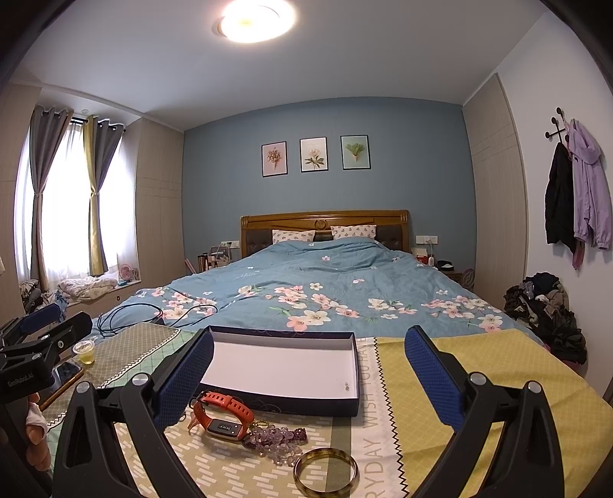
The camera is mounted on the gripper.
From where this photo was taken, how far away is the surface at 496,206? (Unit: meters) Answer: Roughly 1.669m.
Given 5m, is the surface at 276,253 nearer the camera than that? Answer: Yes.
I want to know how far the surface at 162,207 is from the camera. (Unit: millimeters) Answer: About 2394mm.
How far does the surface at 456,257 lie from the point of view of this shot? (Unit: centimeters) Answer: 223.7cm from the camera.
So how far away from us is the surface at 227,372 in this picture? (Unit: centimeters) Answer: 33.9cm.
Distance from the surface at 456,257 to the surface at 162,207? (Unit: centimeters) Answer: 345.9cm
